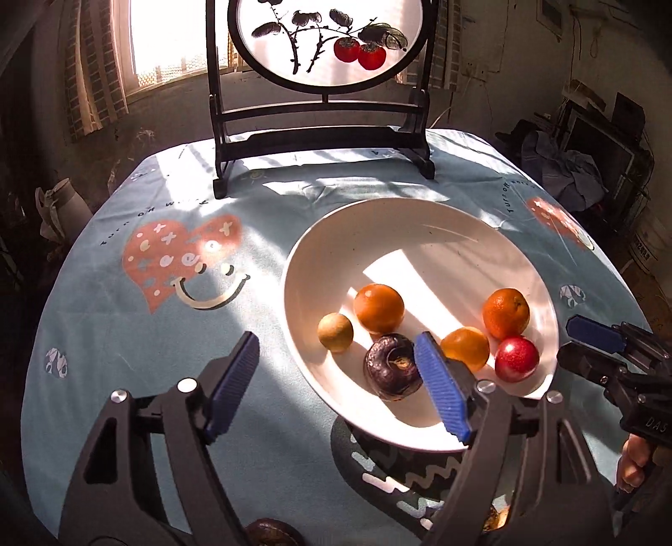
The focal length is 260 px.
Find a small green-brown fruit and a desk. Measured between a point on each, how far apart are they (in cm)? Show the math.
Small green-brown fruit: pixel (334, 331), depth ≈ 16.8 cm
Desk: pixel (125, 336), depth ≈ 17.6 cm
Offset in the image plane ≈ 19.8 cm
Depth offset = 17.6 − 16.8 = 0.8 cm
Straight-line distance = √(offset in the image plane² + depth offset²) = √(19.8² + 0.8²) = 19.8 cm
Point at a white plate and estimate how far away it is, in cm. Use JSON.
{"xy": [420, 219], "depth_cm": 28.5}
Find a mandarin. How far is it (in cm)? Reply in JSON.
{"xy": [505, 313], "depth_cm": 17.7}
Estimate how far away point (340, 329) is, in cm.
16.9
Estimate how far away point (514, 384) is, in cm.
15.9
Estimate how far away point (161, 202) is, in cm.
32.2
